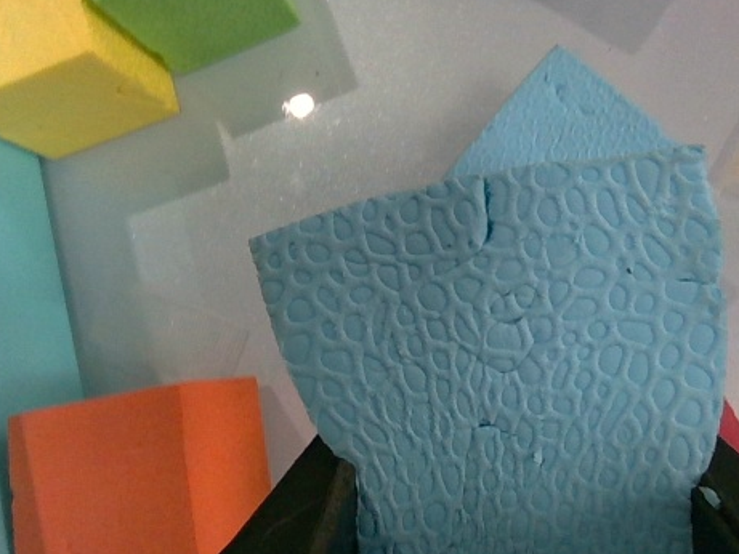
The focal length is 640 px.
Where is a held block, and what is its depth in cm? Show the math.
Location: (510, 361)
Opposite edges: (318, 432), (725, 375)
Span in pixels = sqrt((725 - 318)**2 + (432 - 375)**2) = 411 px
Actual span ~ 5.1 cm
Distance = focal length * actual span / span in pixels = 640 * 5.1 / 411 = 7.9 cm
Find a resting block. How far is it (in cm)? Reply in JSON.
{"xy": [574, 103], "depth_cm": 19.6}
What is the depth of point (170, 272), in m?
0.270
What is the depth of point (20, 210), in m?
0.252
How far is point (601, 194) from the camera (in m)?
0.078
